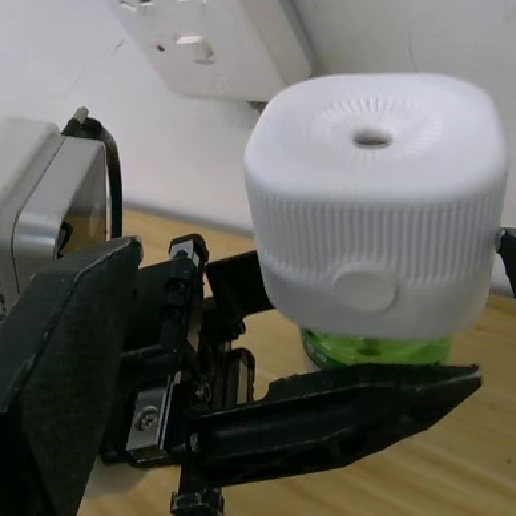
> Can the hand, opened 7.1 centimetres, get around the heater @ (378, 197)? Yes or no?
yes
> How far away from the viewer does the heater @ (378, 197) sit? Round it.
approx. 9 centimetres
